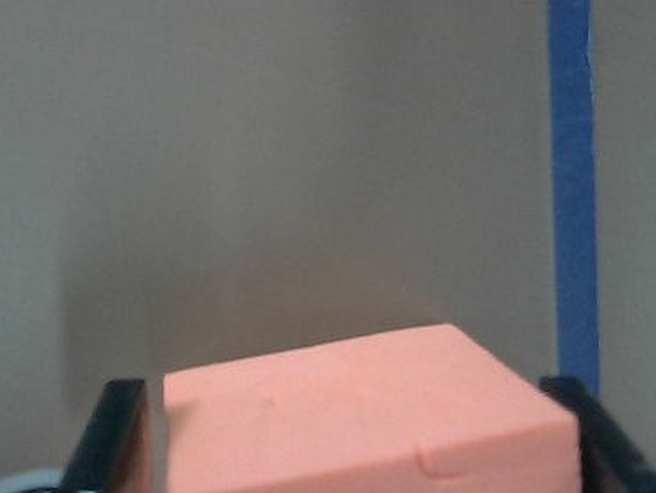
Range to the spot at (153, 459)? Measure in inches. I'd estimate 6.7 in.
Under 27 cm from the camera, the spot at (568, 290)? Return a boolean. true
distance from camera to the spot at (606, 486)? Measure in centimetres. 12.4 cm from the camera.
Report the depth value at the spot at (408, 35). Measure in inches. Depth: 6.6 in.
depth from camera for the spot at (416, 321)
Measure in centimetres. The depth is 17.7 cm.
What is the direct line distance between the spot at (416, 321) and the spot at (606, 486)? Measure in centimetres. Approximately 6.1 cm.
